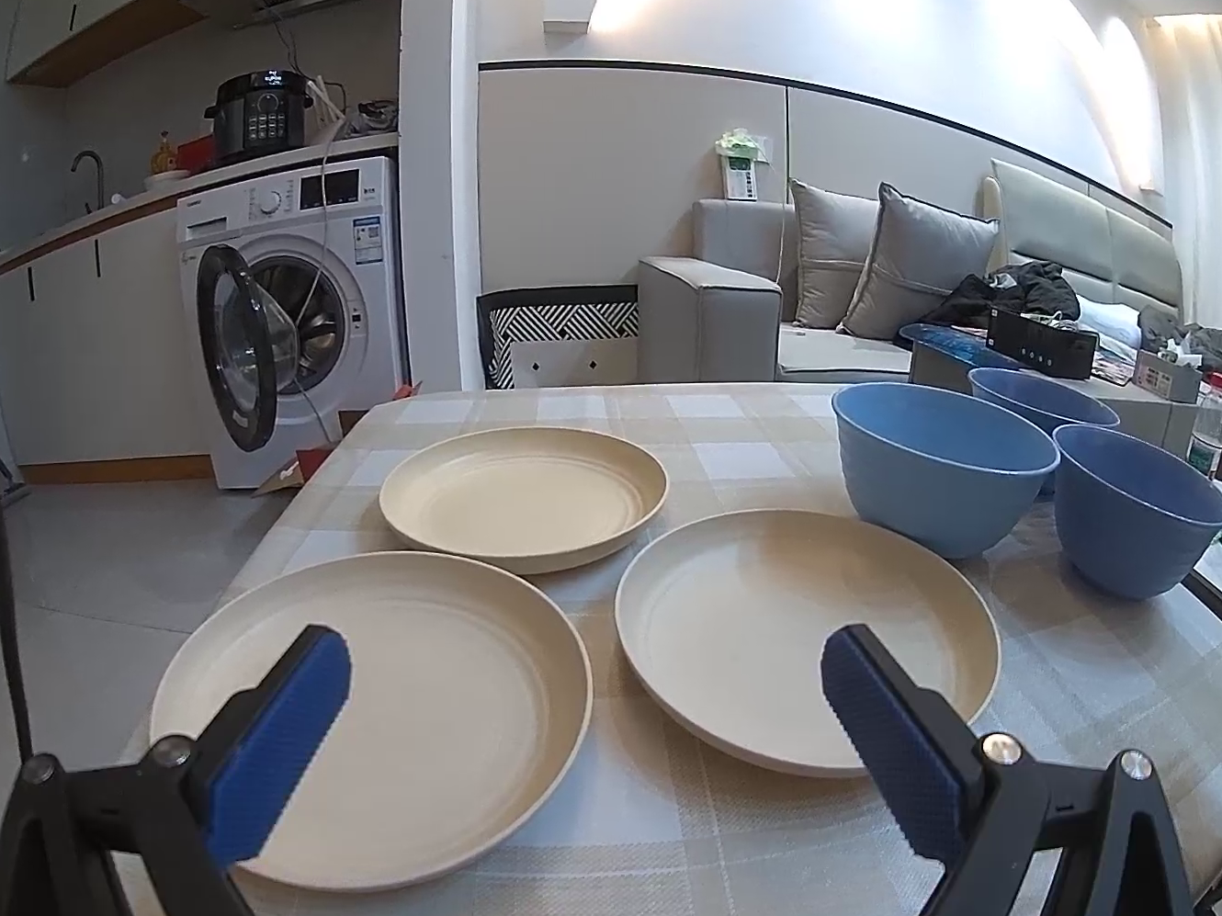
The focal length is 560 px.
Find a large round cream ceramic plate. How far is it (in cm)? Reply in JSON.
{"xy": [517, 498], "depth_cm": 41.6}
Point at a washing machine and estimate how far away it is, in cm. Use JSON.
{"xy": [308, 237], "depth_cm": 113.5}
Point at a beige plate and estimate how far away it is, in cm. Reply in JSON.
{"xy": [466, 714], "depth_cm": 22.8}
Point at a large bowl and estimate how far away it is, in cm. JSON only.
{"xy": [946, 469], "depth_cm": 25.8}
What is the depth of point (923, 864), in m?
0.139
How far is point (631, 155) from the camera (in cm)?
162.9
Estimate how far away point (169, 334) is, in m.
1.277
